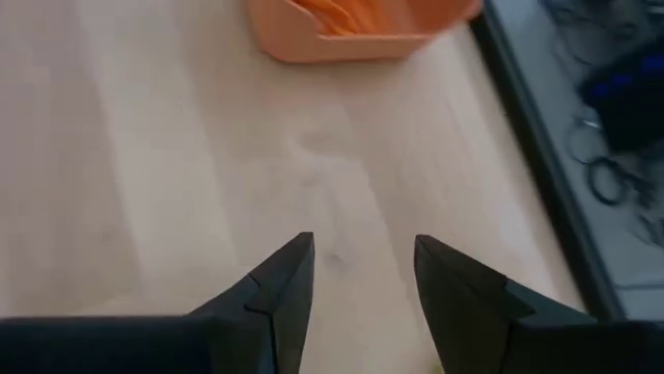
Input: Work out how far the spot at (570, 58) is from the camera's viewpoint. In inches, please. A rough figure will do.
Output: 76 in
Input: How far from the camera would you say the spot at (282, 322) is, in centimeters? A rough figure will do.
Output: 7 cm
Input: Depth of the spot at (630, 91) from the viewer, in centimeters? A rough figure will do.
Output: 174 cm
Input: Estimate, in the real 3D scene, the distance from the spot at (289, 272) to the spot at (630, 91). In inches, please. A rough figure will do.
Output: 92 in
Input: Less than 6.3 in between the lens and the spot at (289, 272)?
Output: yes
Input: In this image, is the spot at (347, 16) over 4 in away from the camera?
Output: yes
